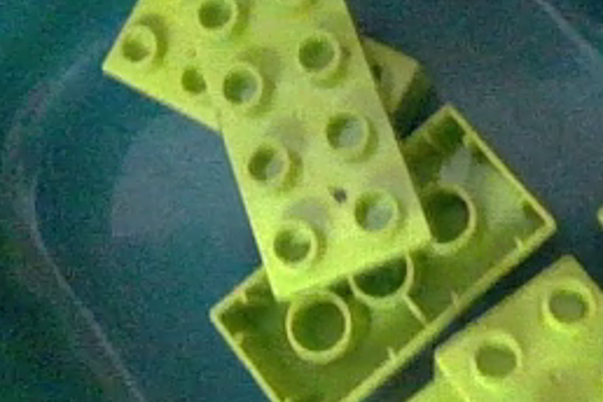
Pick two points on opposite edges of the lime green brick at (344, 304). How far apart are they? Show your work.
Actual span ≈ 6.3 cm
Endpoints: (257, 381), (503, 165)
Span in the image = √((503 − 257)² + (381 − 165)²) = 327 px
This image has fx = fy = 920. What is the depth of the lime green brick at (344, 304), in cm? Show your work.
Distance = focal length × actual span ÷ span in the image = 920 × 6.3 ÷ 327 = 17.7 cm
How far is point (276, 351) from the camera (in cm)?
18.1
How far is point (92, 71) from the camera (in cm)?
21.6
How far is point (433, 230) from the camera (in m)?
0.177
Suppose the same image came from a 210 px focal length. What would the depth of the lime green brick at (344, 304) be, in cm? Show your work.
Distance = focal length × actual span ÷ span in the image = 210 × 6.3 ÷ 327 = 4.0 cm
